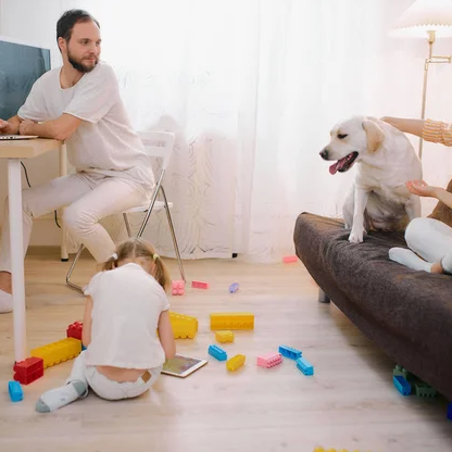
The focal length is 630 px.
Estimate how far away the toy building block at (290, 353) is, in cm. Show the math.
Endpoints: (278, 348), (302, 356)
Physical size ~ 9.0 cm
Size in the image = sqrt((302 - 278)**2 + (356 - 348)**2) = 25 px
Depth = focal length * physical size / size in the image = 630 * 9.0 / 25 = 226.8 cm
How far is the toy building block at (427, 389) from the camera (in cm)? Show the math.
Endpoints: (415, 392), (437, 392)
Physical size ~ 6.8 cm
Size in the image = 437 - 415 = 22 px
Depth = focal length * physical size / size in the image = 630 * 6.8 / 22 = 194.7 cm
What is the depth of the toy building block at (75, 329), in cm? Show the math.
Endpoints: (77, 320), (77, 339)
Physical size ~ 6.8 cm
Size in the image = 339 - 320 = 19 px
Depth = focal length * physical size / size in the image = 630 * 6.8 / 19 = 225.5 cm
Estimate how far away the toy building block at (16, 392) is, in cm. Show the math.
Endpoints: (15, 380), (15, 402)
Physical size ~ 6.4 cm
Size in the image = 402 - 380 = 22 px
Depth = focal length * physical size / size in the image = 630 * 6.4 / 22 = 183.3 cm
